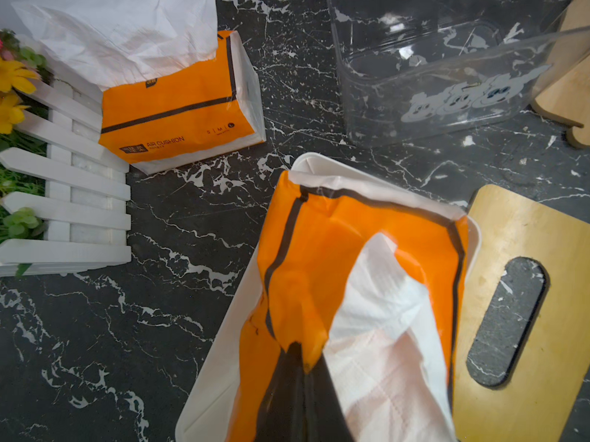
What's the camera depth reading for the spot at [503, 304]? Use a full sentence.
From where the picture was taken, the spot at [503, 304] is about 8.5 inches away.
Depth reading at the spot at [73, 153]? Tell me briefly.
The depth of the spot at [73, 153] is 10.5 inches.
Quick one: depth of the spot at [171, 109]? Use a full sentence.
In this image, the depth of the spot at [171, 109] is roughly 9.2 inches.
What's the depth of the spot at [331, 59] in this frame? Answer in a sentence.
The camera's distance to the spot at [331, 59] comes out to 11.2 inches.
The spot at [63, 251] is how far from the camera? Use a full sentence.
From where the picture was taken, the spot at [63, 251] is about 9.4 inches away.
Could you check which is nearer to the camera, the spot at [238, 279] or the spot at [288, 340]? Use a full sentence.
Looking at the spot at [238, 279] and the spot at [288, 340], the camera sits closer to the spot at [288, 340].
